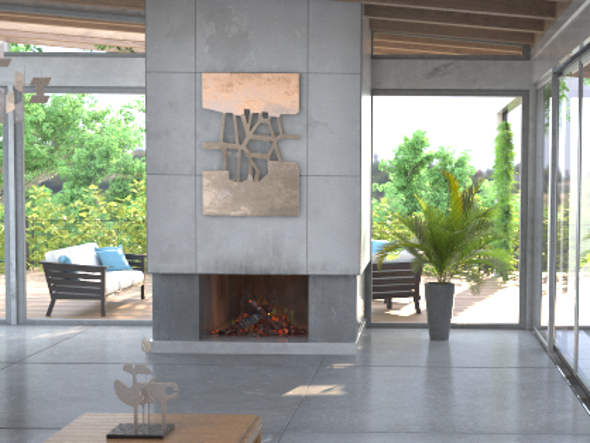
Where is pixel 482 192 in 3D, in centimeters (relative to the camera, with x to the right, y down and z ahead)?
(210, -33, 1392)

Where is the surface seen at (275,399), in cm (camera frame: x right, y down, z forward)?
(-14, 137, 962)

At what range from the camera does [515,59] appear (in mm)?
13779

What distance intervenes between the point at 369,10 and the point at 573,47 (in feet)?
9.72

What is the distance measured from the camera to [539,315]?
1303 cm

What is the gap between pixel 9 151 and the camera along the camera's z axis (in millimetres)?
14392

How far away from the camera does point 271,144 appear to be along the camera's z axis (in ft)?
39.2

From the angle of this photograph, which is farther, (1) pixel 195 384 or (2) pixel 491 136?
(2) pixel 491 136

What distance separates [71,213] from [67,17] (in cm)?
218

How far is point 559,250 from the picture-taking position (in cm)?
1196

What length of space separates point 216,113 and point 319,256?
1665mm

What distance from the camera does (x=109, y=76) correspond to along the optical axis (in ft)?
46.7

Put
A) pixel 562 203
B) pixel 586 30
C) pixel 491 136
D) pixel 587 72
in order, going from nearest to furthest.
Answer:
pixel 586 30 < pixel 587 72 < pixel 562 203 < pixel 491 136

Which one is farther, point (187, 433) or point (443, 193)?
point (443, 193)

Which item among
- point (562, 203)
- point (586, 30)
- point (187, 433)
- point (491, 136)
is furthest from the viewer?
point (491, 136)

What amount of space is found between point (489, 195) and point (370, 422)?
18.7 ft

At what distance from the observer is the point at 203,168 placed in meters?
12.1

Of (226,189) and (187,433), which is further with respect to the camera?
(226,189)

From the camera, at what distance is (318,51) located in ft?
39.0

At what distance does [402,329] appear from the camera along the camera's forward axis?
13.9 m

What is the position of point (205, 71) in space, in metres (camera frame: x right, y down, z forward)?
(-0.84, -1.42, 12.02)

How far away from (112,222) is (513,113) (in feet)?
15.3

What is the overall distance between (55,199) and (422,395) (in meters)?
6.15
